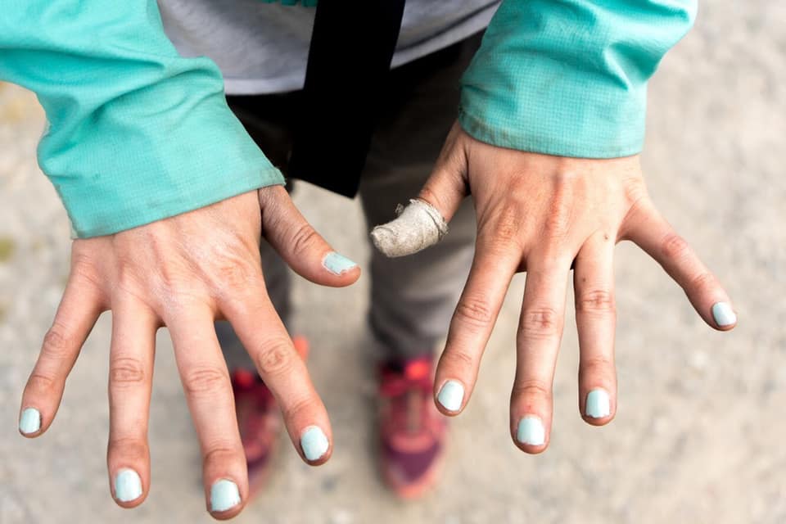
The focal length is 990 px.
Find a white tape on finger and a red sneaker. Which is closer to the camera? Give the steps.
White tape on finger: pixel (410, 229), depth ≈ 58.2 cm
Red sneaker: pixel (259, 420), depth ≈ 104.5 cm
Comparison: 58.2 < 104.5
Closer: white tape on finger
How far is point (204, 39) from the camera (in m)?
0.647
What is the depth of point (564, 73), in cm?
57.9
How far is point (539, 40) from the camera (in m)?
0.574
